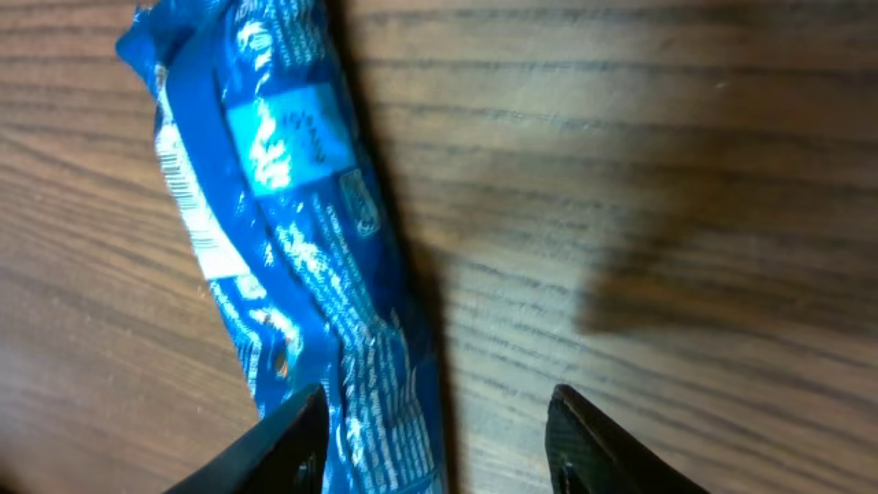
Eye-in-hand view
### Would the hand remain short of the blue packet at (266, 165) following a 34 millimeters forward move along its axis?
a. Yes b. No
b.

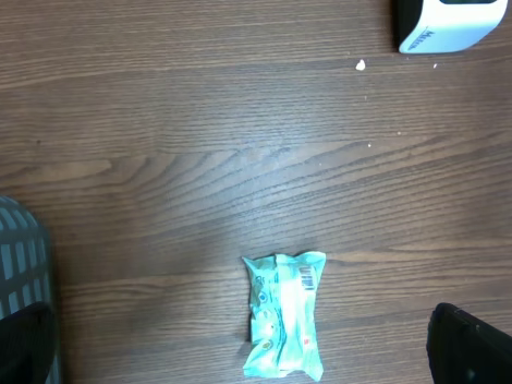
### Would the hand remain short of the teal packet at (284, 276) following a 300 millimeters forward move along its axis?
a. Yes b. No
b.

